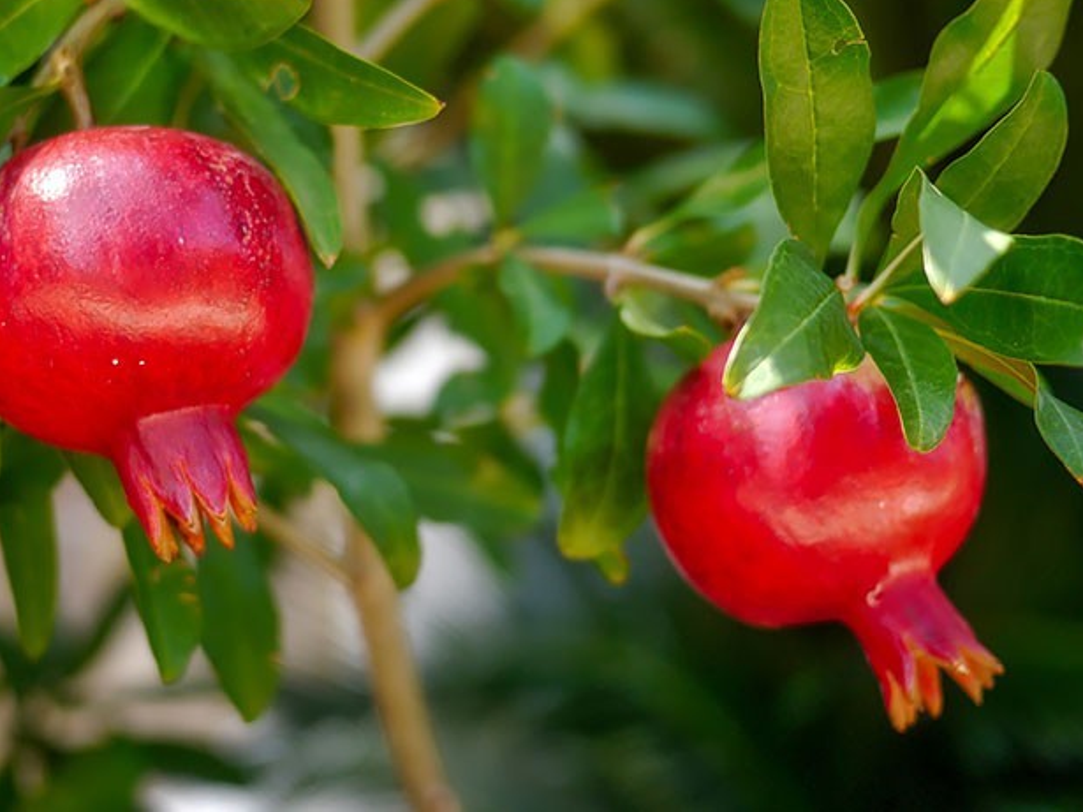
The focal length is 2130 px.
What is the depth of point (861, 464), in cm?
44.9
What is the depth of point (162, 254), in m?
0.423
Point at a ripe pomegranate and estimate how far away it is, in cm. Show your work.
Position in the image: (132, 310)
Edges: (58, 138), (228, 543)
Size in the image = sqrt((228 - 58)**2 + (543 - 138)**2) = 439 px
Actual size ~ 8.9 cm
Distance from the camera = focal length * actual size / size in the image = 2130 * 8.9 / 439 = 43.2 cm
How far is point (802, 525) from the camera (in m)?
0.452
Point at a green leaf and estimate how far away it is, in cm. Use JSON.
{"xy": [999, 36], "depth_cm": 47.8}
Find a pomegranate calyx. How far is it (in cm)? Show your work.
Position in the image: (920, 647)
Edges: (881, 583), (978, 703)
Size in the image = sqrt((978 - 881)**2 + (703 - 583)**2) = 154 px
Actual size ~ 3.3 cm
Distance from the camera = focal length * actual size / size in the image = 2130 * 3.3 / 154 = 45.6 cm
